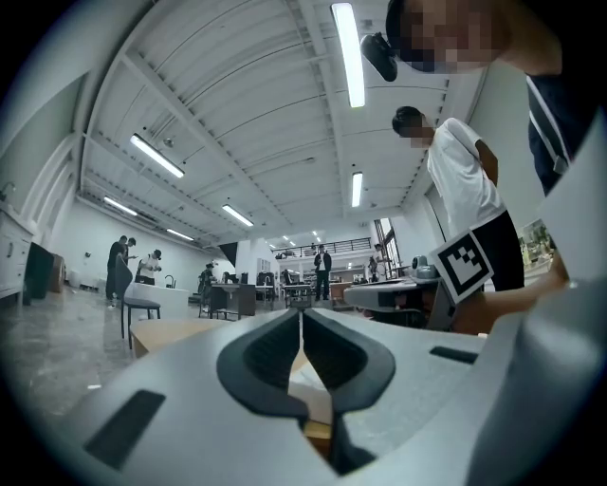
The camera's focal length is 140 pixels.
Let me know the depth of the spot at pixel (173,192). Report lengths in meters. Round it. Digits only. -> 2.68
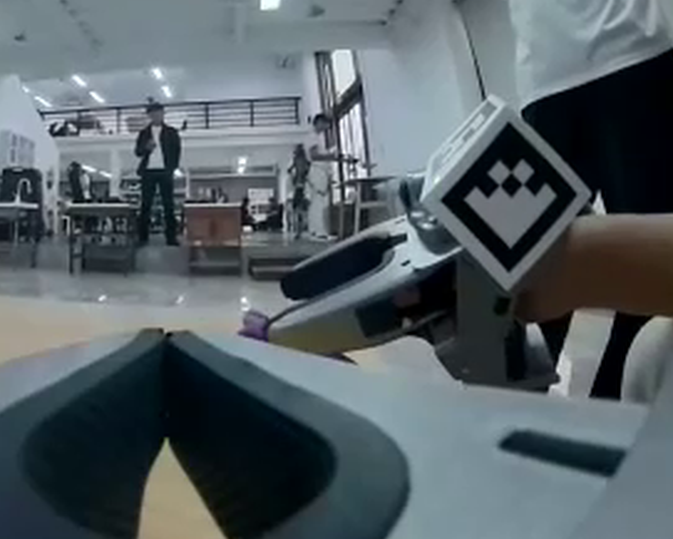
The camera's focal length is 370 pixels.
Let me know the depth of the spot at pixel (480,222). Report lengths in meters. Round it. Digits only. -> 0.20
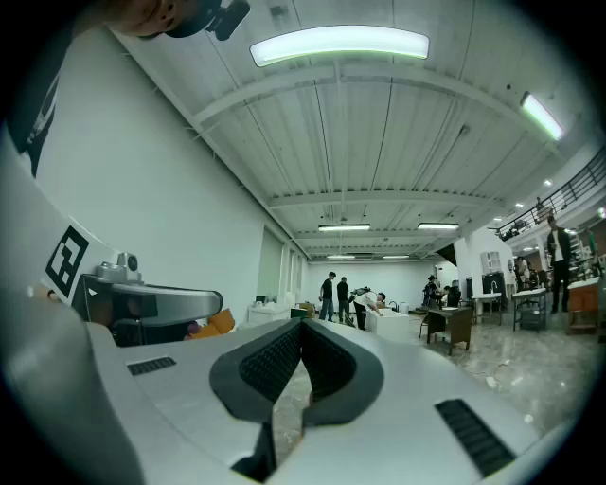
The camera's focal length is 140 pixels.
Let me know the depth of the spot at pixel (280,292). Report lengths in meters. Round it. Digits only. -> 4.01
